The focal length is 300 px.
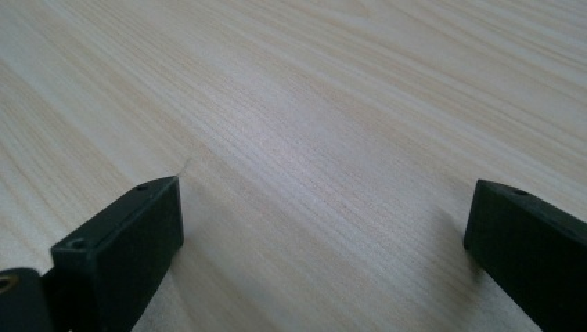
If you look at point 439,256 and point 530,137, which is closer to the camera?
point 439,256

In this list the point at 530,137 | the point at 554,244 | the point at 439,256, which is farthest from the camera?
the point at 530,137

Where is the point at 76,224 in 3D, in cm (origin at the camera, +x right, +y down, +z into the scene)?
(-7.4, 2.0, 10.2)

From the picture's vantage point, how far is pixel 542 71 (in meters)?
0.132

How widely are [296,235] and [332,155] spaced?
0.033 m

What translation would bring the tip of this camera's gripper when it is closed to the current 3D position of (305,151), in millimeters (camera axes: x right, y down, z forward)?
(-4, -12, 2)

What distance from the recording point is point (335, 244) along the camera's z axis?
0.099m

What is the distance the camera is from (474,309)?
0.090m

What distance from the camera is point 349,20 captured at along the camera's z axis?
14.8 centimetres

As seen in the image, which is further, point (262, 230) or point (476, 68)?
point (476, 68)

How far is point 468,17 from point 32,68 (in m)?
0.208

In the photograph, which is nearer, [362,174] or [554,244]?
[554,244]

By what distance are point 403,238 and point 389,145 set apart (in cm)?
3.6

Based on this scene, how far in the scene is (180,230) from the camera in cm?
9.1

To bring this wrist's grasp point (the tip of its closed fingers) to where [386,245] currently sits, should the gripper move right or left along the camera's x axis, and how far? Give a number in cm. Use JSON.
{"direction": "right", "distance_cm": 2.2}

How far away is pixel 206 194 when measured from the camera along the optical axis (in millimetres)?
107

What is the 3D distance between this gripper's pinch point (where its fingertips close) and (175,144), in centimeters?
5.7

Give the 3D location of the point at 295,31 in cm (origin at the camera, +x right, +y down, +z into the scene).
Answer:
(0.1, -6.5, 14.5)

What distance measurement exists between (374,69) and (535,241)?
9.2 centimetres

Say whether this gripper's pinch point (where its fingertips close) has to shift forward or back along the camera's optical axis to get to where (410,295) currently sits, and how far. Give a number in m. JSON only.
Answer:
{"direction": "back", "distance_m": 0.021}

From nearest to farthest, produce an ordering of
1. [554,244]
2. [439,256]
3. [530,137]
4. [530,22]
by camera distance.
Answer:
[554,244]
[439,256]
[530,137]
[530,22]

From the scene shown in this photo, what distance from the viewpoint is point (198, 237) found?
0.328 ft

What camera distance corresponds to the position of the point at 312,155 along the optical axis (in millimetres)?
114

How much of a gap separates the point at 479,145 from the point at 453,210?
3.1 cm

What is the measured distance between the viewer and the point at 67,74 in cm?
13.3

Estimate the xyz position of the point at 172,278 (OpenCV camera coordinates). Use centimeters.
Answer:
(-3.8, 3.6, 9.4)

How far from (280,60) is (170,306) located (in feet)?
0.347
